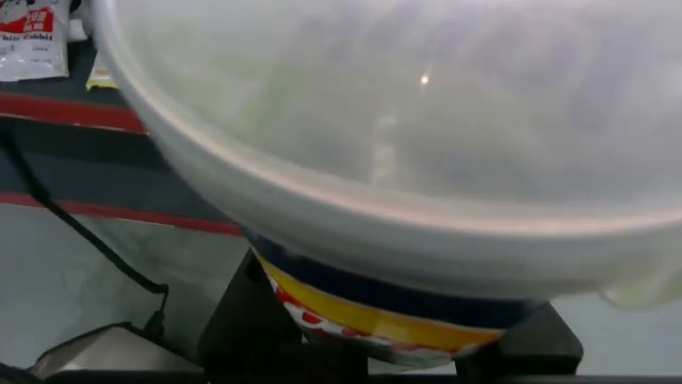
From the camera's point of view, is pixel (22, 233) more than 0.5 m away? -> Yes
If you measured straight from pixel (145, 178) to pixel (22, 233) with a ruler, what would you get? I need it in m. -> Estimated: 0.386 m.
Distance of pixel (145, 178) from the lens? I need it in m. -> Maybe 0.942 m.
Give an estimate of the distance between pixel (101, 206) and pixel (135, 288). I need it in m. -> 0.236 m or so.
